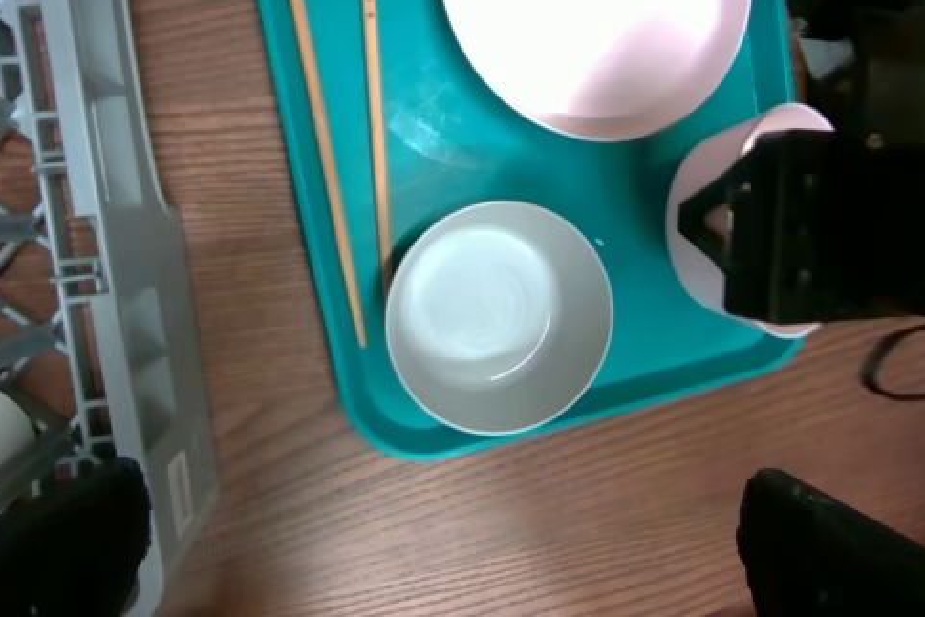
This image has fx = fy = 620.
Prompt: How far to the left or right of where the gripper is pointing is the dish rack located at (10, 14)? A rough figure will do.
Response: Something like 8in to the left.

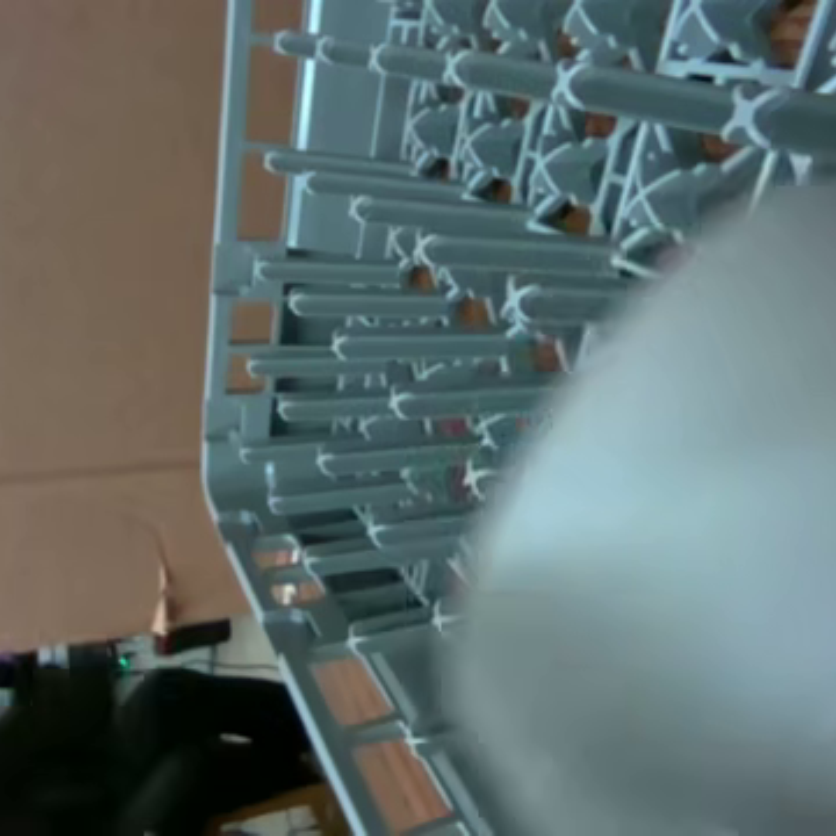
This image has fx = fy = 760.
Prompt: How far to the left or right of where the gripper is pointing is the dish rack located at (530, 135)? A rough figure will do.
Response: Something like 2in to the right.

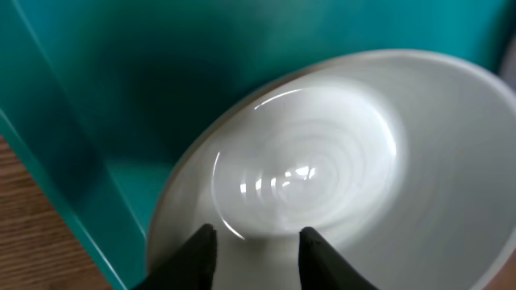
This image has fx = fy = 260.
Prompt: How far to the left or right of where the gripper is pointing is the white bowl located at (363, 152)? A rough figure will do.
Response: Something like 2in to the right.

